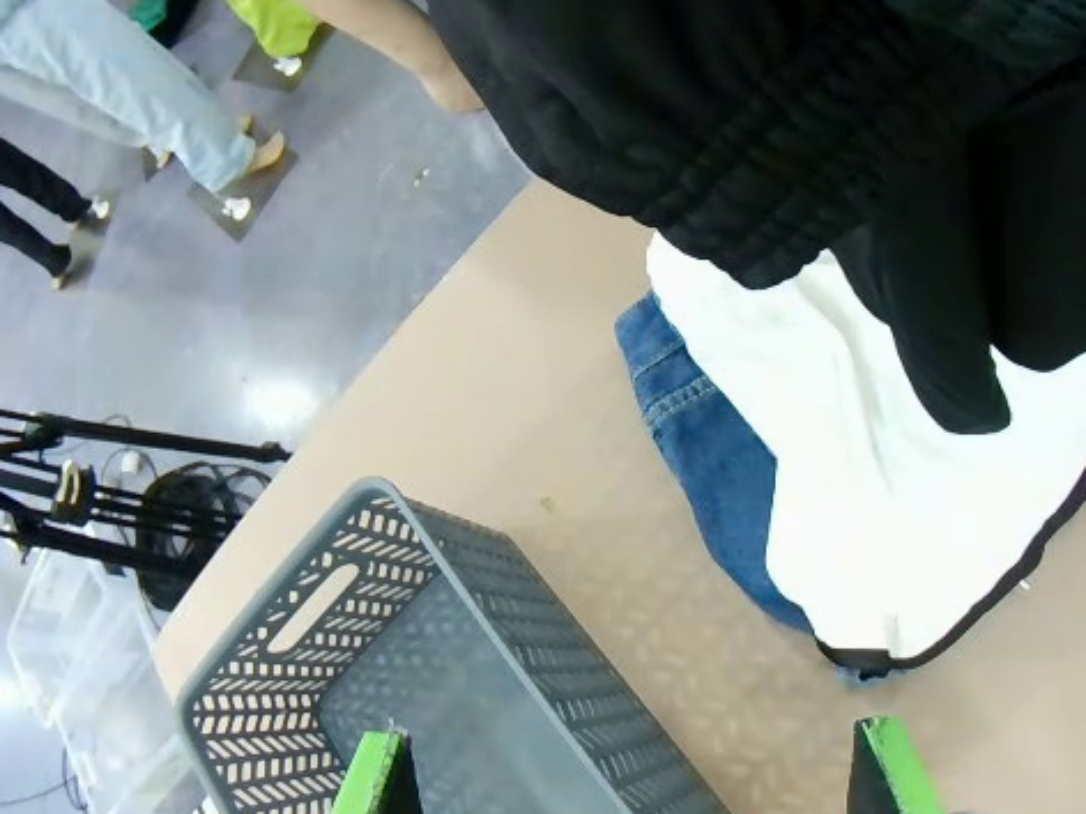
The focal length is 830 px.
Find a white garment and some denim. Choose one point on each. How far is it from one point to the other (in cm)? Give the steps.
White garment: at (903, 520), depth ~ 36.9 cm
Denim: at (723, 470), depth ~ 45.0 cm
Difference in the image plane ~ 7.8 cm
Depth difference = 45.0 - 36.9 = 8.1 cm
Distance = sqrt(difference in the image plane**2 + depth difference**2) = sqrt(7.8**2 + 8.1**2) = 11.2 cm
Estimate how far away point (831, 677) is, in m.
0.439
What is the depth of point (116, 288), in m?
2.243
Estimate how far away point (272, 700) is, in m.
0.521
